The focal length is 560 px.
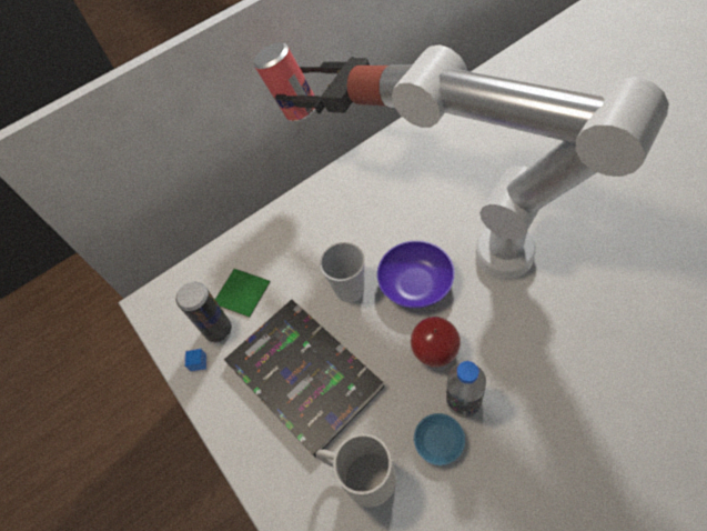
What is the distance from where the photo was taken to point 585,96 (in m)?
0.674

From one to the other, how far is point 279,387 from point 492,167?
1.995 feet

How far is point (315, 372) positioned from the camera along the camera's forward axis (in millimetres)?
930

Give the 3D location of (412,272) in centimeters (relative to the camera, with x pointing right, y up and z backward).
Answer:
(10.9, -1.4, -102.6)

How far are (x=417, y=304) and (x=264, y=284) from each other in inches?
11.40

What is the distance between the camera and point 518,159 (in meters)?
1.138

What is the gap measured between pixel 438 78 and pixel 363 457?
57.4 centimetres

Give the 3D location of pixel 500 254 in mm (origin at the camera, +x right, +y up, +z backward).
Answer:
(257, 18, -974)

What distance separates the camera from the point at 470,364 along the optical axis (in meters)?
0.789

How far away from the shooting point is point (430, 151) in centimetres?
117.9

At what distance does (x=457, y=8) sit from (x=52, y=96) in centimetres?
115.4

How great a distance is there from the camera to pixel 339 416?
2.909 feet

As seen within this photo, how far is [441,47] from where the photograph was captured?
2.637 feet

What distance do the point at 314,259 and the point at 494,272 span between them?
0.336m

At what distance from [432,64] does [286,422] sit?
583mm

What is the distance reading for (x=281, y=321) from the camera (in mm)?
988

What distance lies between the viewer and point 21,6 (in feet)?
4.720

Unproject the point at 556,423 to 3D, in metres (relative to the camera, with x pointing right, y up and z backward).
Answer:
(0.315, -0.246, -0.858)
